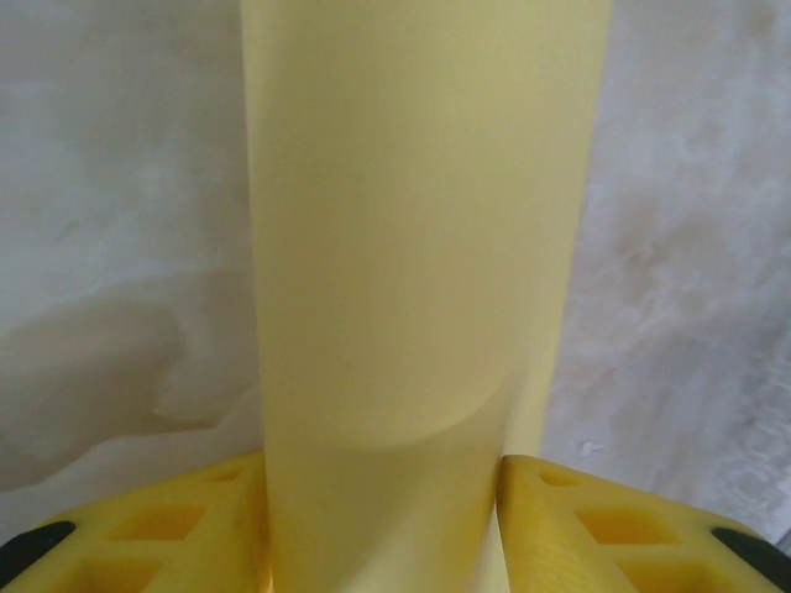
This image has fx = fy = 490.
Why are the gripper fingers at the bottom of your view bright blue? They aren't blue; the gripper fingers are yellow.
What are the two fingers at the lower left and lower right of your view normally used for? They are normally used for gripping and holding objects.
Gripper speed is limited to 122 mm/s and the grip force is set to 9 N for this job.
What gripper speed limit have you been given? The gripper speed limit is 122 mm/s.
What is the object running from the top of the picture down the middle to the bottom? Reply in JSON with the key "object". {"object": "curved yellow sheet, possibly paper"}
how far left right up down to get on the paper @ (420,247) right 4 millimeters, up 46 millimeters
